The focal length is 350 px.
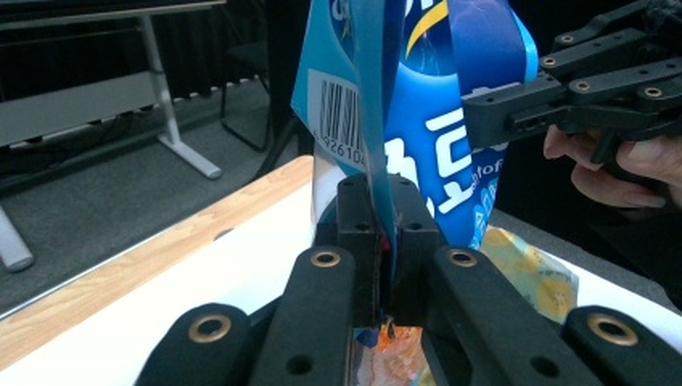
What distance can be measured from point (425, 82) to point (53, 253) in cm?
150.8

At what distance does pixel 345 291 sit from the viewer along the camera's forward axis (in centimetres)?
6.2

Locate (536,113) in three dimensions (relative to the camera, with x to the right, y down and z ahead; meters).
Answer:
(0.080, -0.033, 0.143)

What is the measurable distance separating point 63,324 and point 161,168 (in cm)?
139.9

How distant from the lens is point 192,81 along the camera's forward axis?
7.187ft

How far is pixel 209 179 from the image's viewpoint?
1593 millimetres

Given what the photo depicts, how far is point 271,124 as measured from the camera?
161.3 cm

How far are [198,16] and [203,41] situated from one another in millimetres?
136

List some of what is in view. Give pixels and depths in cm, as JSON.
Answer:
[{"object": "bag", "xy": [419, 121], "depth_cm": 13.9}]

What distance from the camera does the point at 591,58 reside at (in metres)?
0.156

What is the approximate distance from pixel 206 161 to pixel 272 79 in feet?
1.692

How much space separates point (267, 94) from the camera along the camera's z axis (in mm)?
2355

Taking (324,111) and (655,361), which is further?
(324,111)

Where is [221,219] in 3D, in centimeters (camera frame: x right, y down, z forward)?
(-17.9, 3.9, 52.1)

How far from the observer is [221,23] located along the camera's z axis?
2.153m

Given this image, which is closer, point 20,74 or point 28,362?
point 28,362

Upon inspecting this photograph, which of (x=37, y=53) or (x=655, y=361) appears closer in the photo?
(x=655, y=361)

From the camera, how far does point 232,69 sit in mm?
2371
